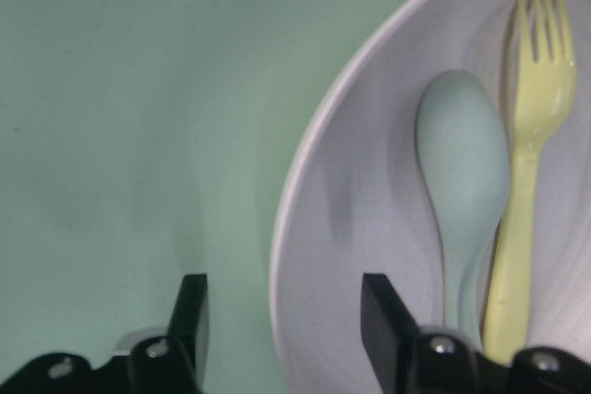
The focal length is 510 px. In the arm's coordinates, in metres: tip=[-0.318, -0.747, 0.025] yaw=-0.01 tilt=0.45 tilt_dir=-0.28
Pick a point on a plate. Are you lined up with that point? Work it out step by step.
Plate: at (354, 213)
Where the gripper would land: (280, 296)
Offset right in the image ≈ 0.034 m
Offset up in the image ≈ 0.018 m
Image right, in the arm's axes = (cos(yaw), sin(yaw)) = (cos(-0.01), sin(-0.01)) = (1.000, -0.010)
Image up, in the arm's axes = (-sin(yaw), cos(yaw)) = (0.010, 1.000)
Move = offset right × image right + offset up × image up = 0.034 × (1.000, -0.010) + 0.018 × (0.010, 1.000) = (0.034, 0.018) m
New position = tip + move = (-0.318, -0.747) + (0.034, 0.018) = (-0.284, -0.729) m
Distance to move = √(0.034² + 0.018²) = 0.038 m
Lined up (within 0.02 m)? 0.038 ≥ 0.02, so no
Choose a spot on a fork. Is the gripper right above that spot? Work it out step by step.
Fork: at (545, 88)
Where the gripper would land: (280, 296)
Offset right in the image ≈ 0.102 m
Offset up in the image ≈ 0.059 m
Image right, in the arm's axes = (cos(yaw), sin(yaw)) = (cos(-0.01), sin(-0.01)) = (1.000, -0.010)
Image up, in the arm's axes = (-sin(yaw), cos(yaw)) = (0.010, 1.000)
Move = offset right × image right + offset up × image up = 0.102 × (1.000, -0.010) + 0.059 × (0.010, 1.000) = (0.103, 0.058) m
New position = tip + move = (-0.318, -0.747) + (0.103, 0.058) = (-0.215, -0.689) m
Distance to move = √(0.103² + 0.058²) = 0.118 m
Lined up (within 0.02 m)? 0.118 ≥ 0.02, so no
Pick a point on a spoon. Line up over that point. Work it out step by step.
Spoon: at (461, 136)
Where the gripper would land: (280, 296)
Offset right in the image ≈ 0.067 m
Offset up in the image ≈ 0.046 m
Image right, in the arm's axes = (cos(yaw), sin(yaw)) = (cos(-0.01), sin(-0.01)) = (1.000, -0.010)
Image up, in the arm's axes = (-sin(yaw), cos(yaw)) = (0.010, 1.000)
Move = offset right × image right + offset up × image up = 0.067 × (1.000, -0.010) + 0.046 × (0.010, 1.000) = (0.067, 0.045) m
New position = tip + move = (-0.318, -0.747) + (0.067, 0.045) = (-0.251, -0.702) m
Distance to move = √(0.067² + 0.045²) = 0.081 m
Lined up already (within 0.02 m)? 0.081 ≥ 0.02, so no
